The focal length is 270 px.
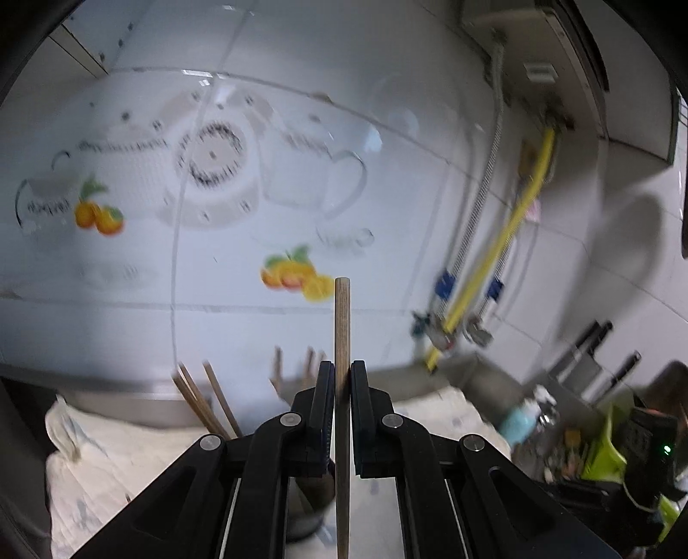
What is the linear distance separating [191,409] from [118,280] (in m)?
0.186

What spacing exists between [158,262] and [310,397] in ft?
0.746

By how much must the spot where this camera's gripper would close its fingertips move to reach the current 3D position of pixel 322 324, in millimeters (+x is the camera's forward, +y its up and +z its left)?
(229, -1, 30)

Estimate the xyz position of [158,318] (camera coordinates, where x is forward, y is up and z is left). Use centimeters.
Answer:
(24.5, -2.3, 21.0)

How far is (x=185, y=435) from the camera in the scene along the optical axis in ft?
0.922

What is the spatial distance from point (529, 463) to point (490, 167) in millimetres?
615

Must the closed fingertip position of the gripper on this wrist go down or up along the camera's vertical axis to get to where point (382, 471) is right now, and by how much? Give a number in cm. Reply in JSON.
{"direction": "down", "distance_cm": 1.9}

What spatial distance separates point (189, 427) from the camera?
0.289 meters

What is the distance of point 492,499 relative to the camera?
0.140ft

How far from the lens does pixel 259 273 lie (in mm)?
286

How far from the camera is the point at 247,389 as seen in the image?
0.342m

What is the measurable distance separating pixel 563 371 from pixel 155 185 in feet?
3.178

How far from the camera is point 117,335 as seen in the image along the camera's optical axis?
22.4cm

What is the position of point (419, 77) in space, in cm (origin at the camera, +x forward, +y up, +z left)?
(25.6, 30.0, -10.2)

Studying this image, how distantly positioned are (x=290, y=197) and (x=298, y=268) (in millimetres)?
83

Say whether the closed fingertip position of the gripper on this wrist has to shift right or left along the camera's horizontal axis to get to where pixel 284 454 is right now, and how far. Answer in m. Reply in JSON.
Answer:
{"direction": "left", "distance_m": 0.018}

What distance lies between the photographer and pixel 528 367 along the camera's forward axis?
1.625ft

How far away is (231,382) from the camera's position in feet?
1.076

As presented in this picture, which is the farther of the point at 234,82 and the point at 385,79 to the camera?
the point at 385,79

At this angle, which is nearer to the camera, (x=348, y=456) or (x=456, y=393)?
(x=348, y=456)

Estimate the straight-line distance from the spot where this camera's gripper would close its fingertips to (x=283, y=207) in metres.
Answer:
0.200

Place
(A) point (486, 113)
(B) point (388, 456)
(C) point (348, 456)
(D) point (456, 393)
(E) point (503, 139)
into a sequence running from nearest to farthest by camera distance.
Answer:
(B) point (388, 456), (C) point (348, 456), (A) point (486, 113), (E) point (503, 139), (D) point (456, 393)

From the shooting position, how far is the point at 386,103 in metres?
0.259

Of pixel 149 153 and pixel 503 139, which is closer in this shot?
pixel 149 153

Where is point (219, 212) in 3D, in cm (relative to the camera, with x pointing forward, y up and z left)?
(23.6, 8.6, 12.5)

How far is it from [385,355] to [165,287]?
359 mm

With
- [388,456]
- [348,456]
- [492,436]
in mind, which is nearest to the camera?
[388,456]
